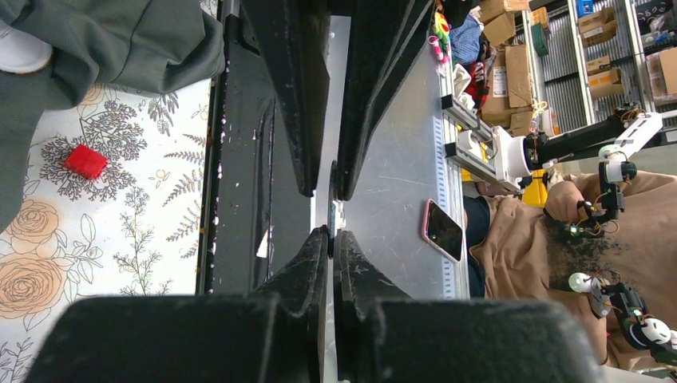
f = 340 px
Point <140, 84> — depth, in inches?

10.7in

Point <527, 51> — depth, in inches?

52.0in

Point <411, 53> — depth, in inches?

5.4in

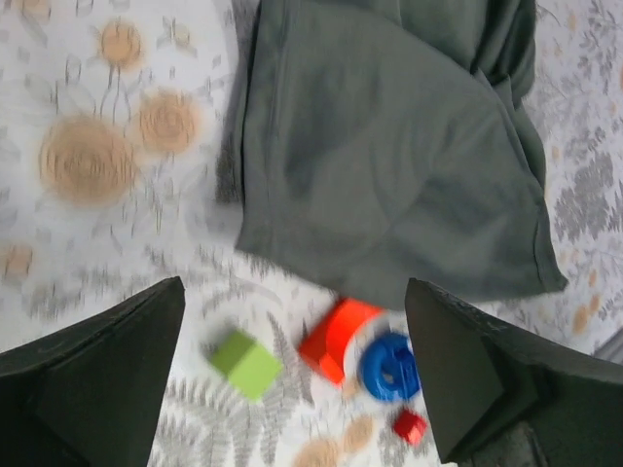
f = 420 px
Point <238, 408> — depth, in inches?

9.5in

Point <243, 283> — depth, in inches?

9.3in

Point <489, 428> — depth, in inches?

3.3in

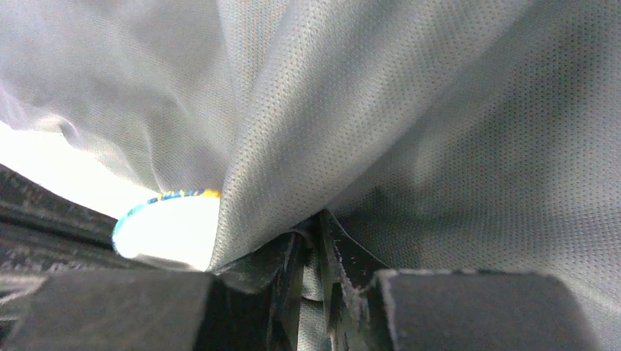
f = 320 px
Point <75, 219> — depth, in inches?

3.4in

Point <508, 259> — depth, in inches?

4.2in

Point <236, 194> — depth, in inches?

3.5in

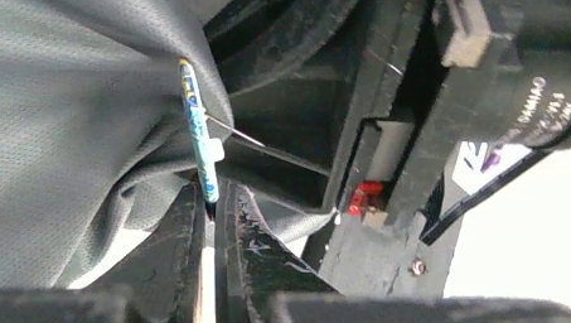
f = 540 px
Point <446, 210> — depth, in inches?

13.8in

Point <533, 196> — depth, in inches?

18.4in

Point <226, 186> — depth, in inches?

5.4in

